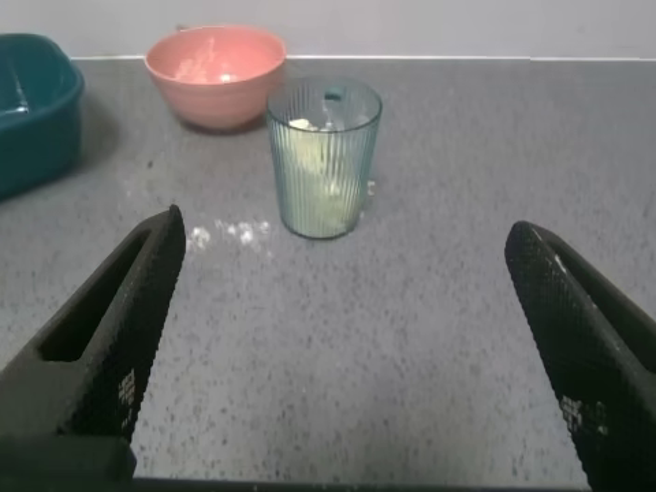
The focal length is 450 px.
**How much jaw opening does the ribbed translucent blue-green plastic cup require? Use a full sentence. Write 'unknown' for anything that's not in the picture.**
To grasp the ribbed translucent blue-green plastic cup, the gripper must open about 7.5 centimetres.

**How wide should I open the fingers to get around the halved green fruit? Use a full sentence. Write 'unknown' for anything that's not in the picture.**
unknown

